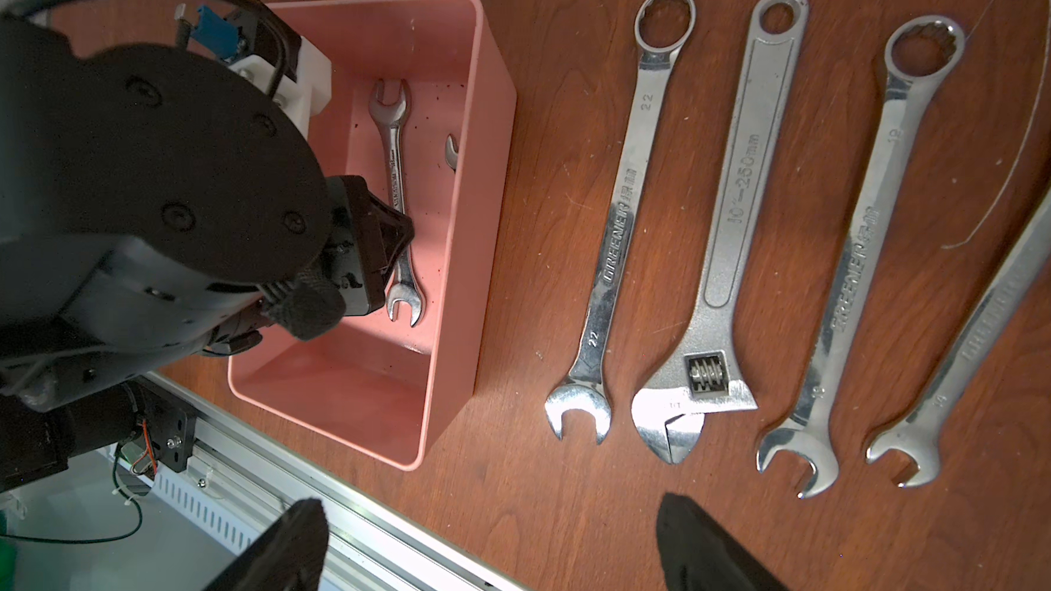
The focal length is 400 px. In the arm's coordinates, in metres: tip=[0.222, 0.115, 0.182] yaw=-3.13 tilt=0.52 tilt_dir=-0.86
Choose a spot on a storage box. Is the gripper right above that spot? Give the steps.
Storage box: at (378, 383)
Going straight down, the gripper lands at: (596, 365)
Error right in the image: about -0.163 m
Error up in the image: about -0.024 m
Image right, in the arm's axes = (cos(yaw), sin(yaw)) = (cos(-3.13), sin(-3.13)) = (-1.000, -0.012)
Image up, in the arm's axes = (-sin(yaw), cos(yaw)) = (0.012, -1.000)
Move = error right * image right + error up * image up = -0.163 * (-1.000, -0.012) + (-0.024) * (0.012, -1.000) = (0.163, 0.026) m
Target = tip + move = (0.222, 0.115) + (0.163, 0.026) = (0.385, 0.141) m
Length of the move = sqrt(0.163^2 + 0.026^2) = 0.165 m
Lined up (within 0.02 m)? 0.165 >= 0.02, so no
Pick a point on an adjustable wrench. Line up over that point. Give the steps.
Adjustable wrench: at (696, 385)
Going straight down, the gripper lands at: (596, 365)
Error right in the image: about 0.058 m
Error up in the image: about -0.005 m
Image right, in the arm's axes = (cos(yaw), sin(yaw)) = (cos(-3.13), sin(-3.13)) = (-1.000, -0.012)
Image up, in the arm's axes = (-sin(yaw), cos(yaw)) = (0.012, -1.000)
Move = error right * image right + error up * image up = 0.058 * (-1.000, -0.012) + (-0.005) * (0.012, -1.000) = (-0.058, 0.004) m
Target = tip + move = (0.222, 0.115) + (-0.058, 0.004) = (0.164, 0.119) m
Length of the move = sqrt((-0.058)^2 + 0.004^2) = 0.058 m
Lined up to begin with (within 0.02 m)? 0.058 >= 0.02, so no
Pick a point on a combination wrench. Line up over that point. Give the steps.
Combination wrench: at (390, 116)
Going straight down, the gripper lands at: (596, 365)
Error right in the image: about -0.153 m
Error up in the image: about 0.164 m
Image right, in the arm's axes = (cos(yaw), sin(yaw)) = (cos(-3.13), sin(-3.13)) = (-1.000, -0.012)
Image up, in the arm's axes = (-sin(yaw), cos(yaw)) = (0.012, -1.000)
Move = error right * image right + error up * image up = -0.153 * (-1.000, -0.012) + 0.164 * (0.012, -1.000) = (0.155, -0.162) m
Target = tip + move = (0.222, 0.115) + (0.155, -0.162) = (0.377, -0.047) m
Length of the move = sqrt(0.155^2 + (-0.162)^2) = 0.224 m
Lined up to begin with (within 0.02 m)? 0.224 >= 0.02, so no
